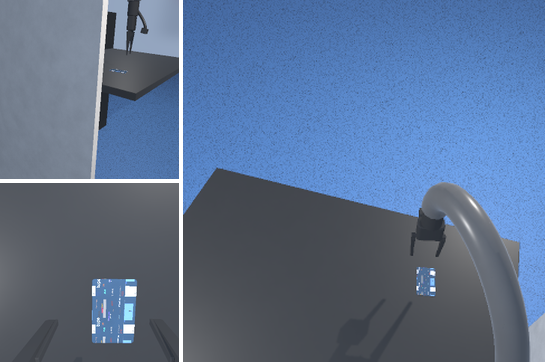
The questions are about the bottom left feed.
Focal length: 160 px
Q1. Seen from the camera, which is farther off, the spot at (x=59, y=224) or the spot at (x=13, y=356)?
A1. I think the spot at (x=13, y=356).

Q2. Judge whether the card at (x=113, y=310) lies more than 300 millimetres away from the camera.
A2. No

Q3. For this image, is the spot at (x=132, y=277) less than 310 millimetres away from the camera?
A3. Yes

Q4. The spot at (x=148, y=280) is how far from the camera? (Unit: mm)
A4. 194 millimetres, roughly.

